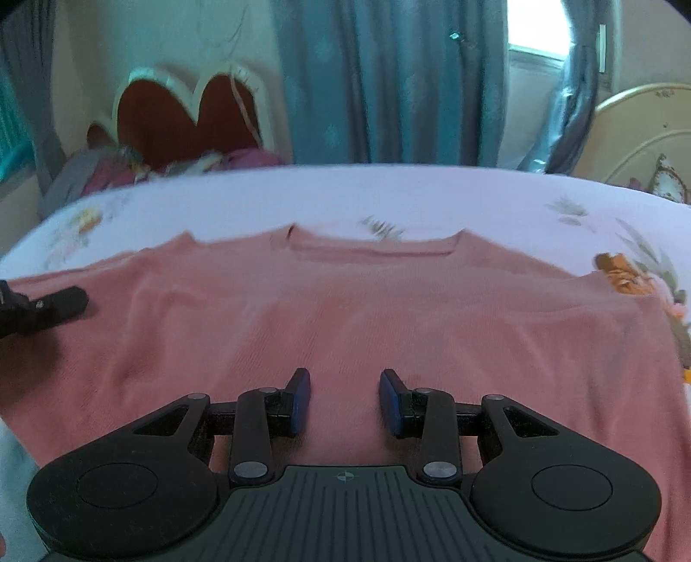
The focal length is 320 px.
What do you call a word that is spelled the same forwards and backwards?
A word spelled the same in both directions is called a palindrome.
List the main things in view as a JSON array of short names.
["pink garment", "bed with a printed sheet", "black gripper", "curtains", "window", "scalloped headboard", "pile of fabric"]
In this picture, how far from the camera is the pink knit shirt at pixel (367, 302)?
19.2 centimeters
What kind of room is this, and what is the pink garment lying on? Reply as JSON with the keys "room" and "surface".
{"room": "bedroom", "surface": "bed"}
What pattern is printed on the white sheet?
Flowers and leaves
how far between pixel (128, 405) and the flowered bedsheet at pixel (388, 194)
33.9 centimeters
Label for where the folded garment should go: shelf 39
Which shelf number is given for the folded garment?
Shelf 39
